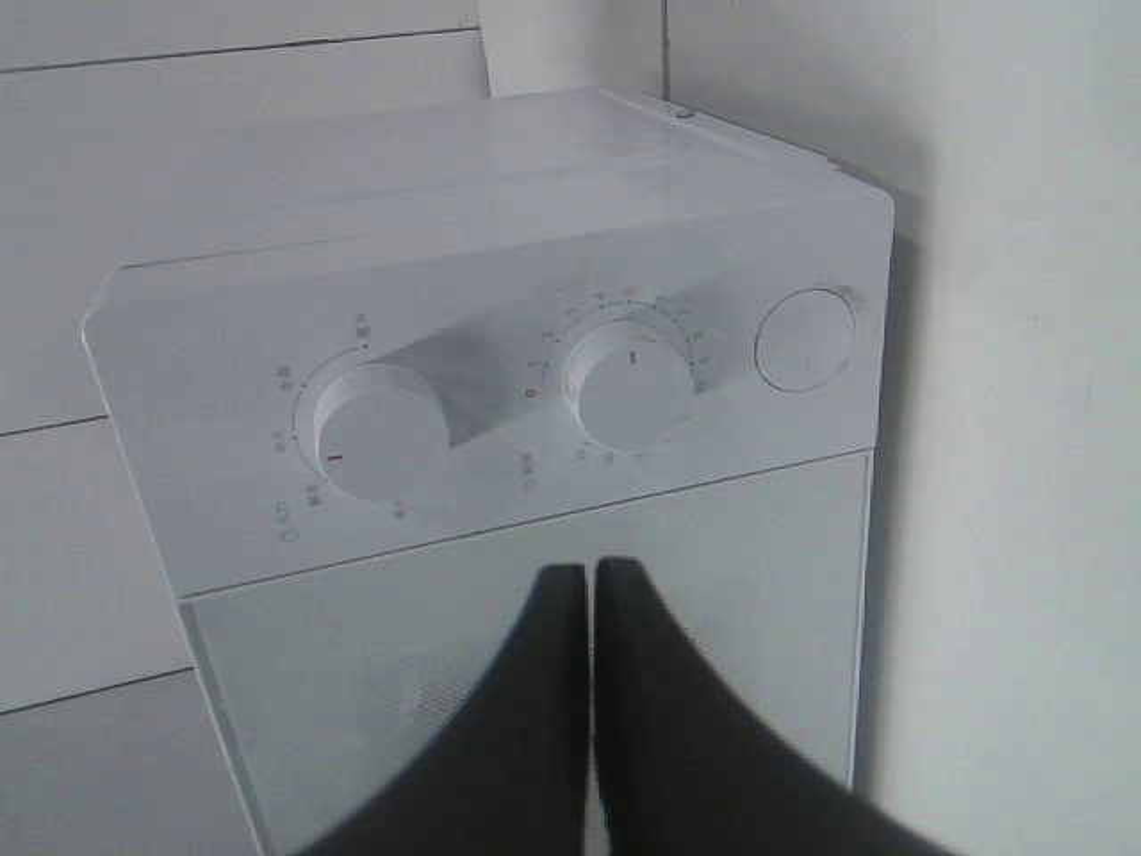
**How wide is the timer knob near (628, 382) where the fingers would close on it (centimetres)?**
3.8 cm.

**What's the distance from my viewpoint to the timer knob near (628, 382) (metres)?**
0.261 m.

